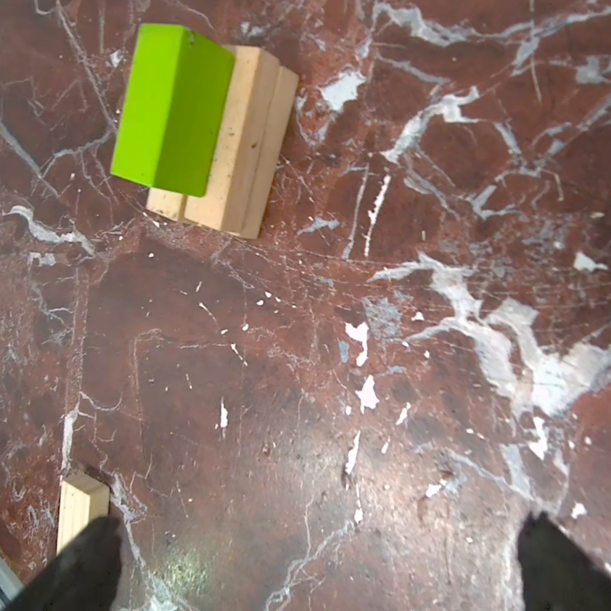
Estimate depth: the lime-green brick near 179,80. 194mm
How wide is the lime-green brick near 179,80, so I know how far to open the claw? 40mm
